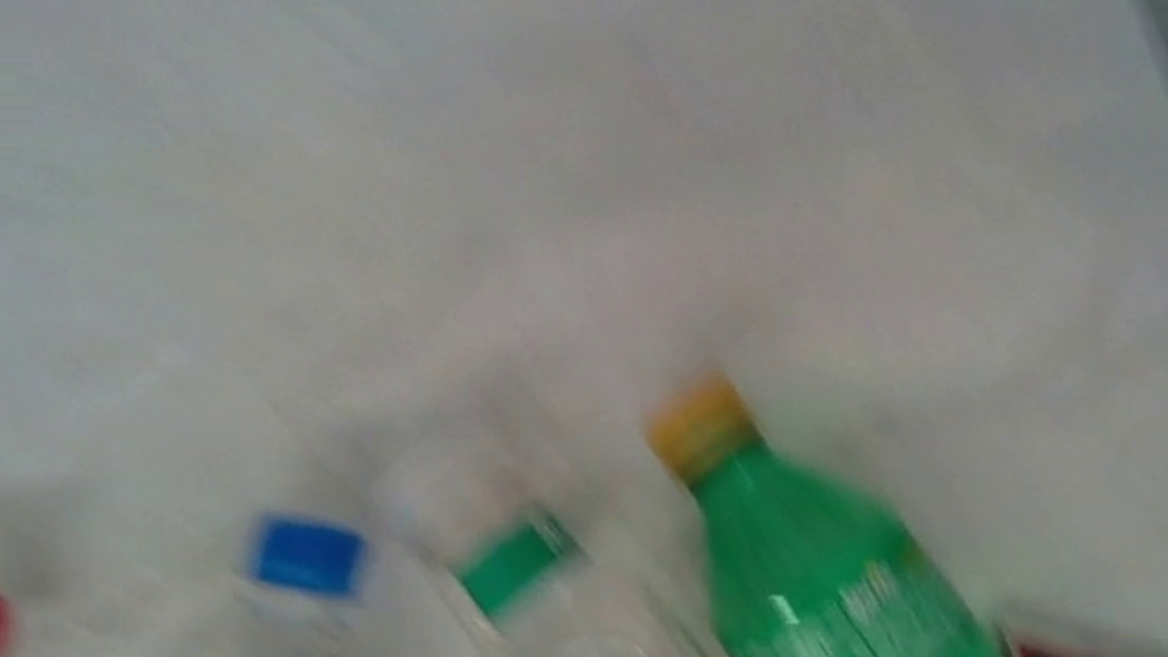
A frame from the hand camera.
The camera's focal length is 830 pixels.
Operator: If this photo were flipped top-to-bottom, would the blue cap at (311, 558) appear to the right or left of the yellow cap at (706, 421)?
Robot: Left.
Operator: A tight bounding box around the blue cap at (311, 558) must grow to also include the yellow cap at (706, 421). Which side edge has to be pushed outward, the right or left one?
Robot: Right.
